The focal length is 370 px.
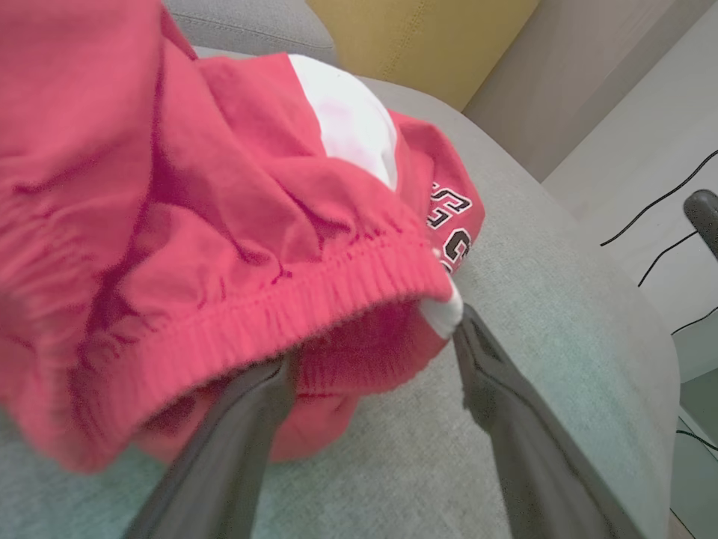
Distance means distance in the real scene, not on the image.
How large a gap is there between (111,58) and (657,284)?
1.09 metres

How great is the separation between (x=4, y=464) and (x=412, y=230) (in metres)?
0.11

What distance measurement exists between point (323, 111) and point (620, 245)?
104.5 cm

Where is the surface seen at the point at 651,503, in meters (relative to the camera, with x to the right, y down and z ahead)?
(0.178, 0.142, 0.200)

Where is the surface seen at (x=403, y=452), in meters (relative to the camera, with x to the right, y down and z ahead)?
(0.017, 0.069, 0.133)

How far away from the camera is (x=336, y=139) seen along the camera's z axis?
120mm

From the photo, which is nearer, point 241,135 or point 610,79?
point 241,135

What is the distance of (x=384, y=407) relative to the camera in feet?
0.46

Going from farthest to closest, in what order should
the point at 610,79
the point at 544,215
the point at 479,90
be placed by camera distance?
the point at 479,90
the point at 610,79
the point at 544,215

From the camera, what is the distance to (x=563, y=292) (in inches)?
11.71

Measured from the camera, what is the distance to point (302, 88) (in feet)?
0.44

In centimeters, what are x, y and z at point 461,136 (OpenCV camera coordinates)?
(12.3, -15.9, 43.8)

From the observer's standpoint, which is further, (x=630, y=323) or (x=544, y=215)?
(x=544, y=215)

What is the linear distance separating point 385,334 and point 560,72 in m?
0.78

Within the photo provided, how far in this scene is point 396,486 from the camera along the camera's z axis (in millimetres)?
124

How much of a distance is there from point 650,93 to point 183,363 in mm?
1079

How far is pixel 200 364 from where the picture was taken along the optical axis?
0.08m

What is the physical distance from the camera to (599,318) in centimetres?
30.6

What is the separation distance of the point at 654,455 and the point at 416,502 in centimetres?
22.0

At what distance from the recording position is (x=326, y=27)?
1.935 ft

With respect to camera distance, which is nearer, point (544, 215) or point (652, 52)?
point (544, 215)

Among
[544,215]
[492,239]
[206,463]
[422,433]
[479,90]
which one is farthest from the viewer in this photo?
[479,90]

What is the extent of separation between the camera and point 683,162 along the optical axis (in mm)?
783
